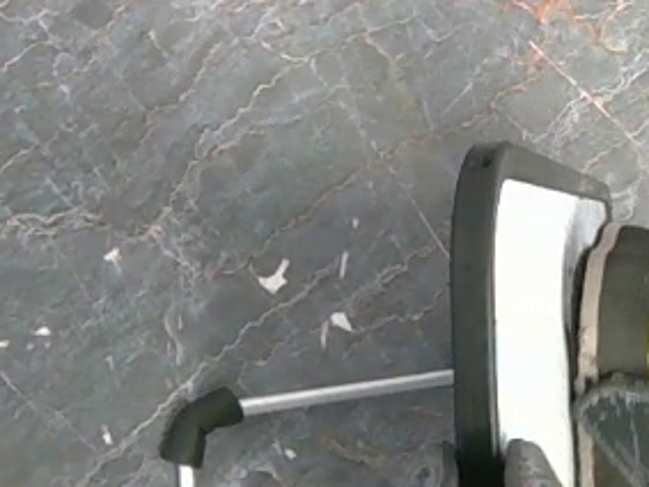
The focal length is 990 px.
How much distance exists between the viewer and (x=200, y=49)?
0.286 meters

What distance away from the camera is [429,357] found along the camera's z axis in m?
0.317

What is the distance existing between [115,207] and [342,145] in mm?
70

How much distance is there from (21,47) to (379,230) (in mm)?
110

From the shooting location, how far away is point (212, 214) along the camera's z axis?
0.939 feet

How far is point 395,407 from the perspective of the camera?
1.023 ft

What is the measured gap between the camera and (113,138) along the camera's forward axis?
275 millimetres

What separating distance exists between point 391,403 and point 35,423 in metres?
0.104

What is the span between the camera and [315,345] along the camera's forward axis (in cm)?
30.0

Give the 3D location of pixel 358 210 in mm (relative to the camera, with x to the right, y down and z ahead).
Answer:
(11, -10, 306)

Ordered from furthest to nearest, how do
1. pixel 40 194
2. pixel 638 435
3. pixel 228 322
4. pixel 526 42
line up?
pixel 526 42, pixel 228 322, pixel 40 194, pixel 638 435

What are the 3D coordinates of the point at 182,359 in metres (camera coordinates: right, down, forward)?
(-0.038, 0.032, 0.282)

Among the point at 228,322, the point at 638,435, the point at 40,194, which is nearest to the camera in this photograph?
the point at 638,435

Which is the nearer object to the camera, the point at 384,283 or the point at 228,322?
the point at 228,322

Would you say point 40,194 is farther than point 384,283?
No

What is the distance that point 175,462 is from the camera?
0.281m

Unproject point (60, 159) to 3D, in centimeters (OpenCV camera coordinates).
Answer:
(-6.5, -2.0, 26.9)

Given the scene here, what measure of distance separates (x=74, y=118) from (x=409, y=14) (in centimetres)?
10.7

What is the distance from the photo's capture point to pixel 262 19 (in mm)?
293

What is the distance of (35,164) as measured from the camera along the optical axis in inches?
10.49

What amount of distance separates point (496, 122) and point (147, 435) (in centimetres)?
14.9

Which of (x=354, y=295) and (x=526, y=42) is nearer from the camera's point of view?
(x=354, y=295)

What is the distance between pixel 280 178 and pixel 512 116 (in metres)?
0.087
